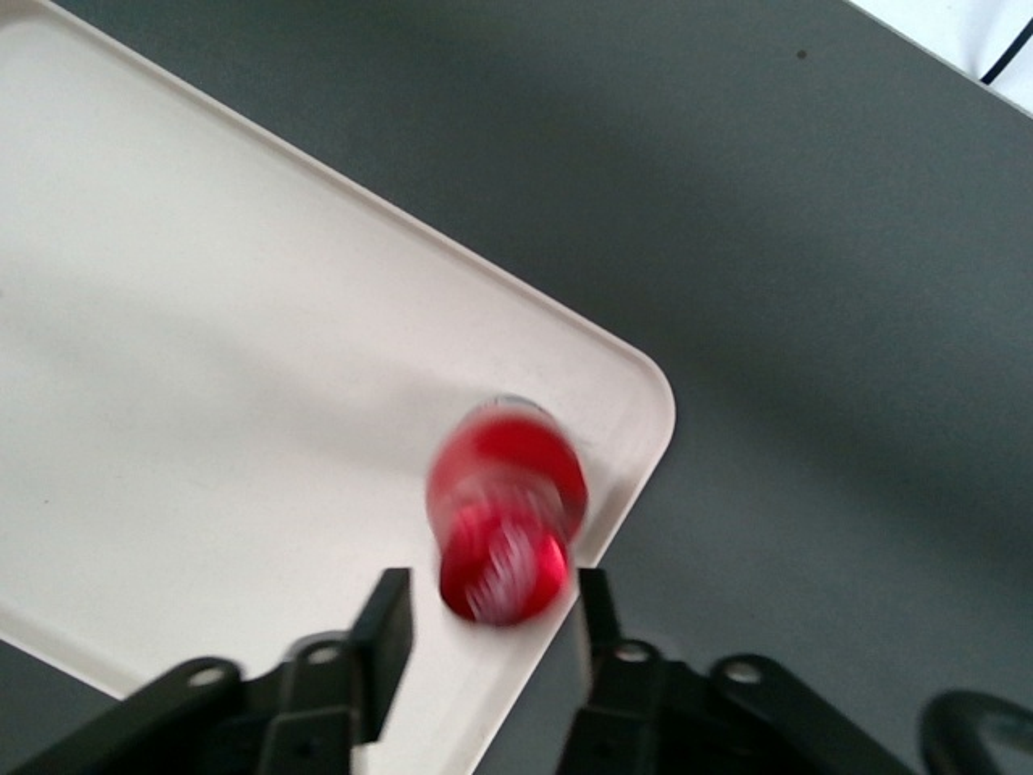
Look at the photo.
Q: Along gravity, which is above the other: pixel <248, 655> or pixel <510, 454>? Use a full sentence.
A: The one that's higher is pixel <510, 454>.
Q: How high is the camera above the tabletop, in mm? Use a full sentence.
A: The camera is 306 mm above the tabletop.
